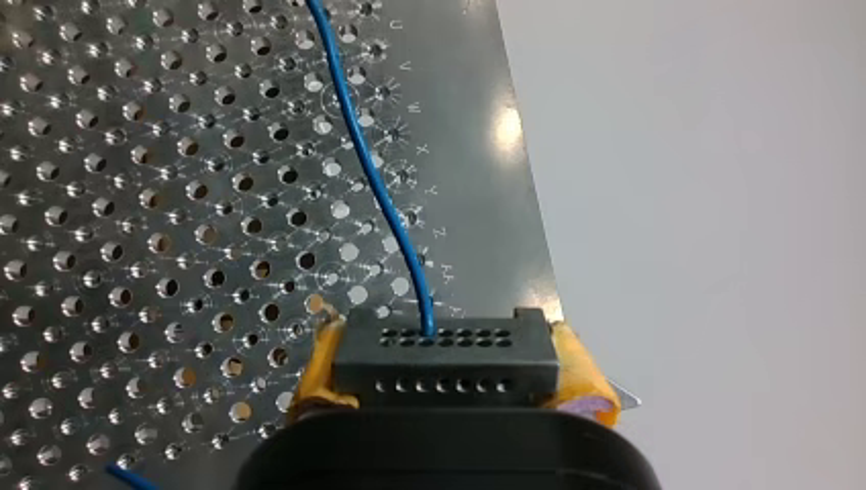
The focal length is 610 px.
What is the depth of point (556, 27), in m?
0.302
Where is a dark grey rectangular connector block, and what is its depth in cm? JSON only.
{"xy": [489, 364], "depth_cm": 11.1}
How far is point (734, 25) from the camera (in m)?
0.313
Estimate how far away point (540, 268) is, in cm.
29.0
